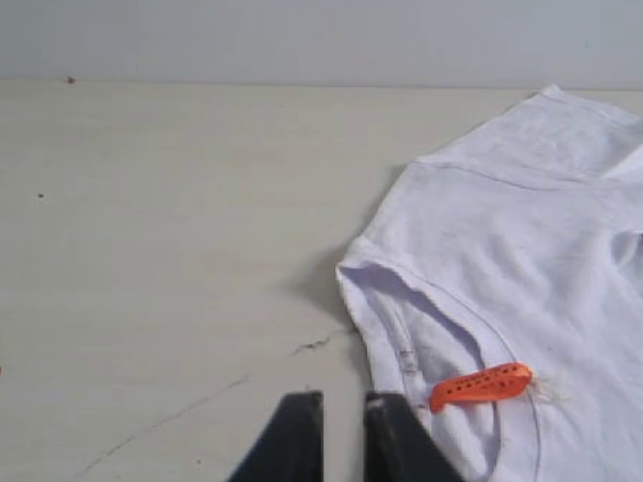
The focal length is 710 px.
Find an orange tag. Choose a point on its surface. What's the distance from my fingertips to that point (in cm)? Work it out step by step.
Where the fingertips would meet: pixel (351, 444), depth ≈ 12.0 cm
Orange tag: pixel (478, 386), depth ≈ 34.5 cm
Ahead = object depth - fingertip depth = 34.5 - 12.0 = 22.5 cm
Right of the fingertips ≈ 6.4 cm
Down from the fingertips ≈ 3.2 cm
Straight-line distance = √(ahead² + right² + down²) = √(22.5² + 6.4² + 3.2²) = 23.6 cm
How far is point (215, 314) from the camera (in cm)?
40.6
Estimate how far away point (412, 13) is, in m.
0.643
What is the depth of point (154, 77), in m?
0.677
